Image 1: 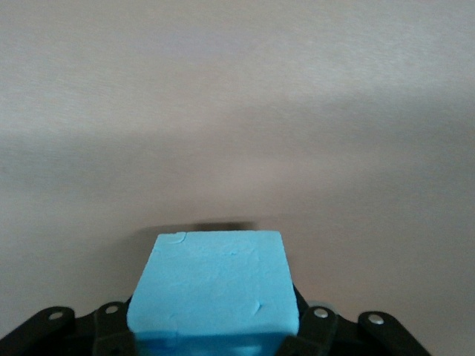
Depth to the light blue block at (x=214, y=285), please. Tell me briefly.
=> Around 117 mm.
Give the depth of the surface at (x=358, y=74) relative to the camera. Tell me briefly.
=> Approximately 154 mm.
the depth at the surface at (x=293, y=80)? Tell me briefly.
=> Estimated at 152 mm.
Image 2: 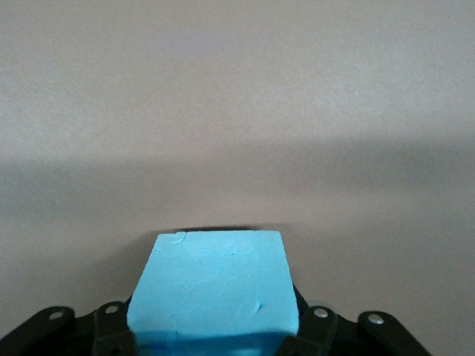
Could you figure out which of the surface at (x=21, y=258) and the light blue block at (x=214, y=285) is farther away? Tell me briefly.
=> The surface at (x=21, y=258) lies farther out.
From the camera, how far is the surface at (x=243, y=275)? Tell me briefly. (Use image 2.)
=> Looks like 118 mm.
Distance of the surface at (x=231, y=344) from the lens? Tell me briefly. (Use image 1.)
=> Looks like 98 mm.
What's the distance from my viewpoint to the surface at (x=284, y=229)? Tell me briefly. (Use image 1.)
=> 171 mm from the camera.
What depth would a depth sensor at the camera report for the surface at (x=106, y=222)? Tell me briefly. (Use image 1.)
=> I'd say 163 mm.
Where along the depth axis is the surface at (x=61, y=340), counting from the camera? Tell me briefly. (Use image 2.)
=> The camera is 97 mm from the surface at (x=61, y=340).
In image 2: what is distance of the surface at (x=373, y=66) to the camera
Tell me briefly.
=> Around 156 mm.
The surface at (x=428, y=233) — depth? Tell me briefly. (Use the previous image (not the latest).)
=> It's about 178 mm away.
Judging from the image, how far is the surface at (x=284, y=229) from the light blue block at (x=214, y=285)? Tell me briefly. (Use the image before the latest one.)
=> Roughly 67 mm in a straight line.
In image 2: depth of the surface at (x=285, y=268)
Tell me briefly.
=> Roughly 123 mm.
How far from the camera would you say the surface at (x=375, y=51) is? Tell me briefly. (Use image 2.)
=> Somewhere near 155 mm.
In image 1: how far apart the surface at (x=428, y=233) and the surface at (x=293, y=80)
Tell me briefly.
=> Just about 127 mm.
